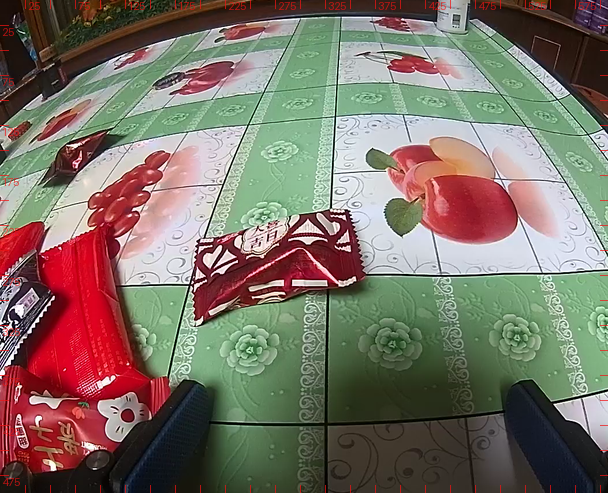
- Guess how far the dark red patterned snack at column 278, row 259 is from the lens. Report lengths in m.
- 0.128 metres
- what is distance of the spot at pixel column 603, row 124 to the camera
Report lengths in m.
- 0.203 metres
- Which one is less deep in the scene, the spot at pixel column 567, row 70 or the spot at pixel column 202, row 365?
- The spot at pixel column 202, row 365
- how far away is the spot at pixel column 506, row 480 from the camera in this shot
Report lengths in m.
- 0.080 metres
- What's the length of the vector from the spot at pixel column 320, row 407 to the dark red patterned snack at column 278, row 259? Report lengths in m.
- 0.054 metres
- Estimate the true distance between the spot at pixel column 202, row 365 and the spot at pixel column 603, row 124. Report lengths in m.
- 0.327 metres
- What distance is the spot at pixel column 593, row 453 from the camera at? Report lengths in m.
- 0.051 metres
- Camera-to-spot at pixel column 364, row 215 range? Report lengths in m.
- 0.164 metres
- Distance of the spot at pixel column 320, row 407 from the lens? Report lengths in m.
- 0.108 metres
